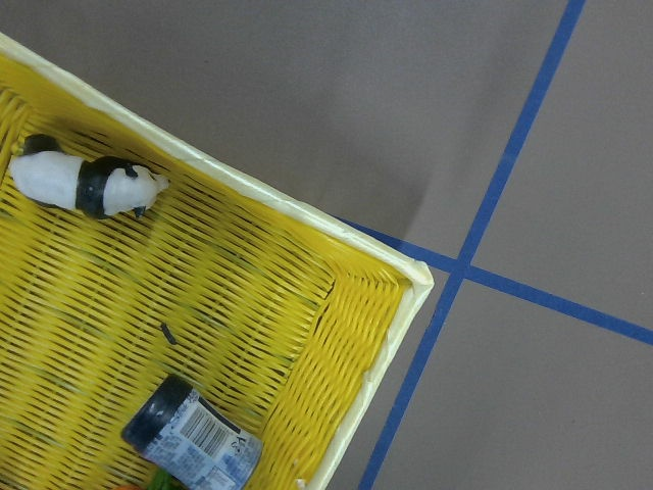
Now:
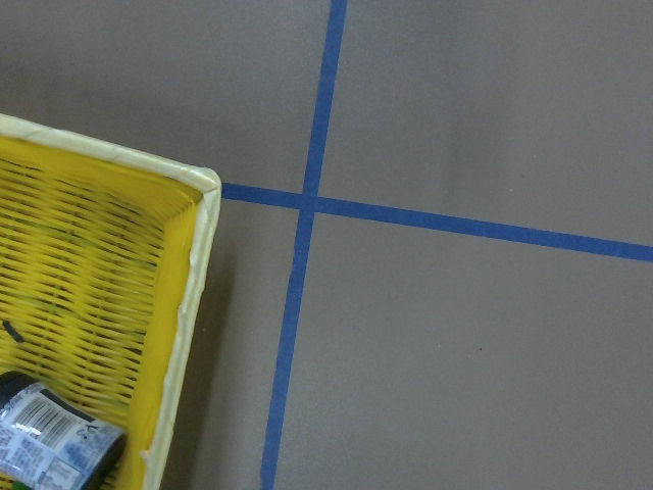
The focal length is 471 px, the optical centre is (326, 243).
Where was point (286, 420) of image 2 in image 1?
[391, 448]
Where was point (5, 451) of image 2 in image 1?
[172, 454]
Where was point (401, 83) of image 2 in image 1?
[573, 175]
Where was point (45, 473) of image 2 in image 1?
[204, 477]
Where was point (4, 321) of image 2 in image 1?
[162, 323]
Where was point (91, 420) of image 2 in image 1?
[238, 431]
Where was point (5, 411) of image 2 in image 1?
[175, 420]
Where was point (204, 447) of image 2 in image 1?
hidden
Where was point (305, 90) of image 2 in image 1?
[484, 163]
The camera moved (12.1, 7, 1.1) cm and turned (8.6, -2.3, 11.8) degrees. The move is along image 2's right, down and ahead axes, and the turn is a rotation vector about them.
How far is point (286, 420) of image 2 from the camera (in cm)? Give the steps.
In image 1: (391, 448)
Lens distortion: small
Without the rotation = (391, 448) rotated by (-8.6, 2.3, -11.8) degrees = (468, 518)
Parallax in x = 468 - 286 = 182 px
Pixels from centre = 468 - 326 = 142 px
Depth = (focal length * move right - pixels from centre * move ahead) / parallax = (471 * 12.1 - 142 * 1.1) / 182 = (5699.1 - 156.2) / 182 = 5542.9 / 182 = 30.5 cm
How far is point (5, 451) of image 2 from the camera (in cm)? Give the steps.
In image 1: (172, 454)
Lens distortion: small
Without the rotation = (172, 454) rotated by (-8.6, 2.3, -11.8) degrees = (237, 571)
Parallax in x = 237 - 5 = 232 px
Pixels from centre = 237 - 326 = -89 px
Depth = (focal length * move right - pixels from centre * move ahead) / parallax = (471 * 12.1 - (-89) * 1.1) / 232 = (5699.1 - (-97.9)) / 232 = 5797 / 232 = 25.0 cm
